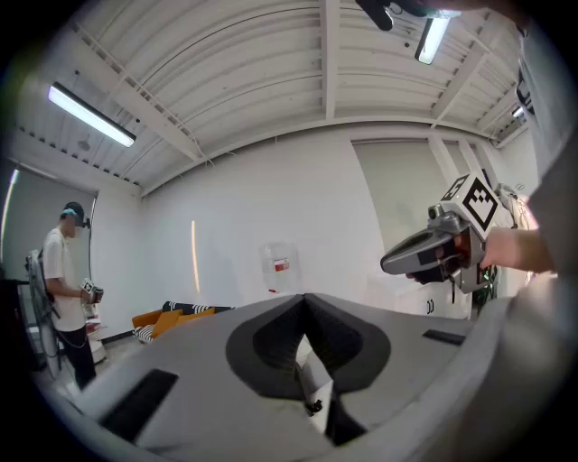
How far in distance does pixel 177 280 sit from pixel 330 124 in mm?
3092

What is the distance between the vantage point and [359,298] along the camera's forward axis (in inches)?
48.30

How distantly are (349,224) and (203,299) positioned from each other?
6.589 feet

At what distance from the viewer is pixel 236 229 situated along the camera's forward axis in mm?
1528

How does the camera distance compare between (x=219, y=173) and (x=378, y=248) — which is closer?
(x=378, y=248)

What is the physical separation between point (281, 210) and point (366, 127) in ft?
5.386

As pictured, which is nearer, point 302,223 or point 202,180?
point 302,223

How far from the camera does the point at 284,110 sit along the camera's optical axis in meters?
1.349

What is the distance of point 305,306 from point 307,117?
194.3 centimetres

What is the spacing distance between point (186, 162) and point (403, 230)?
3050mm

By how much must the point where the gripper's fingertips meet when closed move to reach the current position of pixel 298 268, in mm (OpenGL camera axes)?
(20, -368, -1253)

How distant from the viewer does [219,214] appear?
159.5 cm

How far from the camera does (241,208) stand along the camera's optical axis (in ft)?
5.109

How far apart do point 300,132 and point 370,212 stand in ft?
4.507

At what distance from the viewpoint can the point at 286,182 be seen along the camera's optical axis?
4.994 feet

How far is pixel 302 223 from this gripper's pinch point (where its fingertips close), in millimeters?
1324

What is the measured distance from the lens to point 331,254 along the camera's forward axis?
1339 mm

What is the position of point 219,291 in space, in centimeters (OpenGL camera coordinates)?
(-91.9, -77.2, -144.0)

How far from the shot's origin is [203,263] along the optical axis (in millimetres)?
1528

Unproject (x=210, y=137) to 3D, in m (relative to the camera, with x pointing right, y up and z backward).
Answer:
(-1.162, 1.236, -1.488)

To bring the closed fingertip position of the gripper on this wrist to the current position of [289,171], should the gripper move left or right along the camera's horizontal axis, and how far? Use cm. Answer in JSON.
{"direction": "left", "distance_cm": 8.2}

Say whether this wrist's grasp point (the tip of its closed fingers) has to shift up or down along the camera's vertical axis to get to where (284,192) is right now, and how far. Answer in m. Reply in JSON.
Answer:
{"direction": "up", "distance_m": 0.449}

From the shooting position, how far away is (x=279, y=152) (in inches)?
63.15

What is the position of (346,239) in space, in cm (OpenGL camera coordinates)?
(51.7, -12.4, -134.3)

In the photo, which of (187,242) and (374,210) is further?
(187,242)
